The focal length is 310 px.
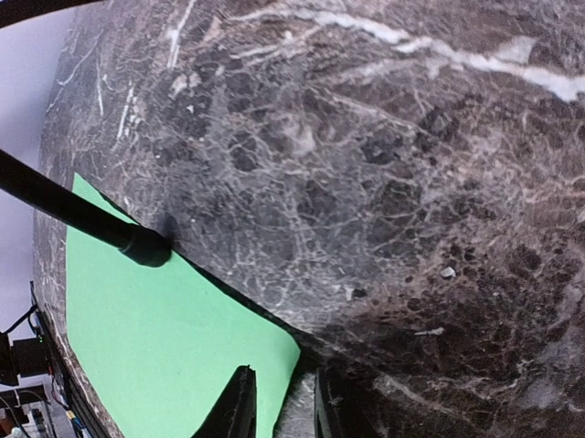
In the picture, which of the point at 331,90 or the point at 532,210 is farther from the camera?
the point at 331,90

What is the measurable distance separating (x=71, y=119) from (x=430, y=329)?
0.397 metres

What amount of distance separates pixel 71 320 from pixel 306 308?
1.043 ft

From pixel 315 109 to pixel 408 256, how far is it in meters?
0.058

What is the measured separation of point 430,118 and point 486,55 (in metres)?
0.027

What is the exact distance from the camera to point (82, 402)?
29.6cm

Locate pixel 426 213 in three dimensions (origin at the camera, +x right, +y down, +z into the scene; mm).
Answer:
(39, -2, 81)

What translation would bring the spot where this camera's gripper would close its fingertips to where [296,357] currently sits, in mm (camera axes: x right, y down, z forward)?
(4, -3, 12)

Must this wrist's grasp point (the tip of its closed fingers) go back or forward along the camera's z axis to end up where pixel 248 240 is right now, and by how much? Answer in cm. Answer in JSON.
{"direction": "forward", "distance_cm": 2.7}

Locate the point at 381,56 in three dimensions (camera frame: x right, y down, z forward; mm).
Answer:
(31, -53, 88)

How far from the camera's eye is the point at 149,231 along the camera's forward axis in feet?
0.469

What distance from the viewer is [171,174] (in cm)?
15.4

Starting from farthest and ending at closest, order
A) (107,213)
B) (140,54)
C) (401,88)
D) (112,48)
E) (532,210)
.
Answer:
(112,48)
(140,54)
(107,213)
(401,88)
(532,210)

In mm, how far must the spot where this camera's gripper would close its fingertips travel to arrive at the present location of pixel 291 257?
42

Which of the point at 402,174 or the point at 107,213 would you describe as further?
the point at 107,213

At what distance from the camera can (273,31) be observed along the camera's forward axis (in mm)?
115

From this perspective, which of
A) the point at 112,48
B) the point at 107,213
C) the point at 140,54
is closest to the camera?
the point at 107,213

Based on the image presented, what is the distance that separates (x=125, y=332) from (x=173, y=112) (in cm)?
14.9

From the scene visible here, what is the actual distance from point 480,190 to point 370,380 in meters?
0.066

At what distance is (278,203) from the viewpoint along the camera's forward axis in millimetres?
112

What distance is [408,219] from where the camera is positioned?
84 millimetres

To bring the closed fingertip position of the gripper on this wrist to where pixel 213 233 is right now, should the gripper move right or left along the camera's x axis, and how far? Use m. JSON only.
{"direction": "left", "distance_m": 0.031}

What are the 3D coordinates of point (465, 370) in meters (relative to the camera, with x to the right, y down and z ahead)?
(0.051, 0.042, 0.071)

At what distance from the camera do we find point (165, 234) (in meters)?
0.156

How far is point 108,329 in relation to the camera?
0.690ft

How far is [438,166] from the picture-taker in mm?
79

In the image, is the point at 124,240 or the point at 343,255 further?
the point at 124,240
